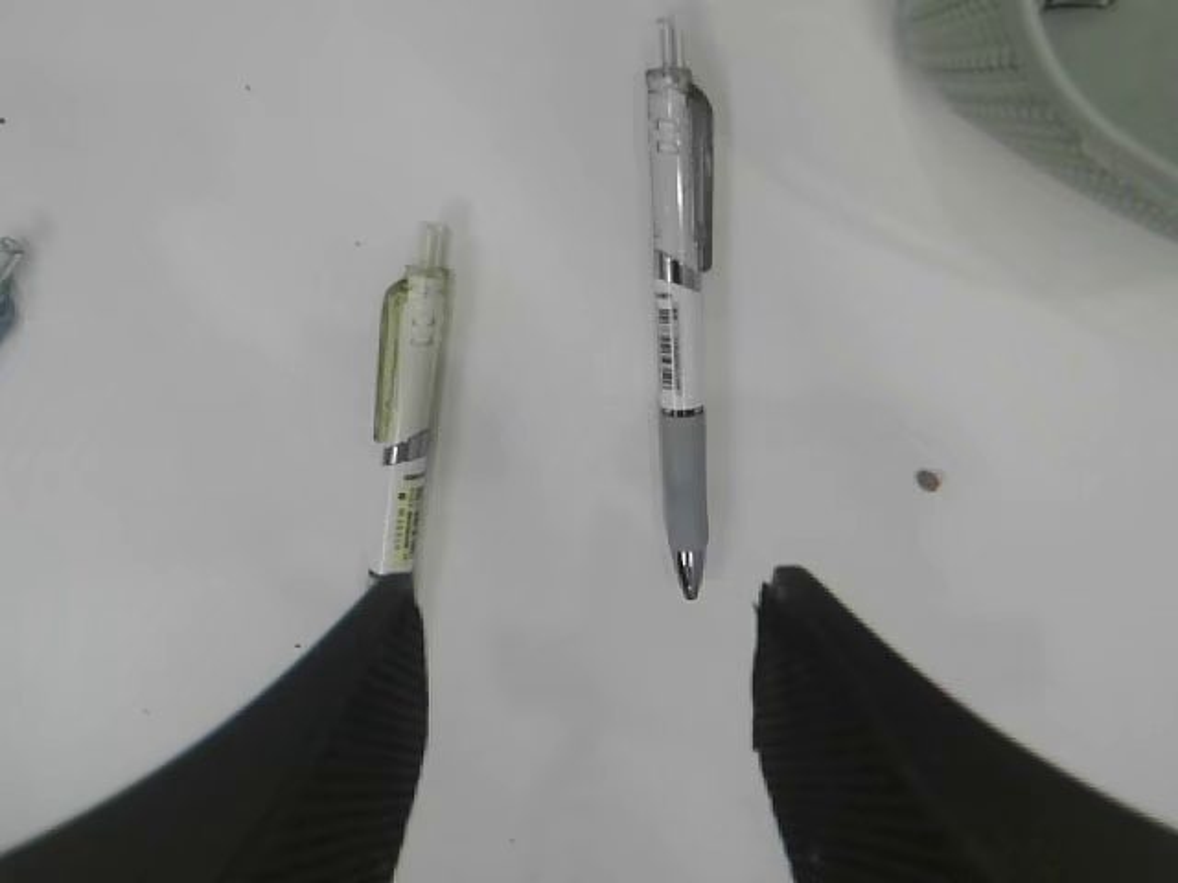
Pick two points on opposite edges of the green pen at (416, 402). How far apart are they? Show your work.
Real size ≈ 1.7 cm
Opposite edges: (377, 399), (439, 404)
Apparent size = √((439 − 377)² + (404 − 399)²) = 62 px
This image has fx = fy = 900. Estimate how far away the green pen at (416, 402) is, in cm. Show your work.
Distance = focal length × real size ÷ apparent size = 900 × 1.7 ÷ 62 = 24.7 cm
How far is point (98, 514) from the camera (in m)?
0.25
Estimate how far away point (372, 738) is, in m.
0.09
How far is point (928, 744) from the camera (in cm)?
7.8
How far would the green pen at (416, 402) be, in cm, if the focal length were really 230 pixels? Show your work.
Distance = focal length × real size ÷ apparent size = 230 × 1.7 ÷ 62 = 6.3 cm
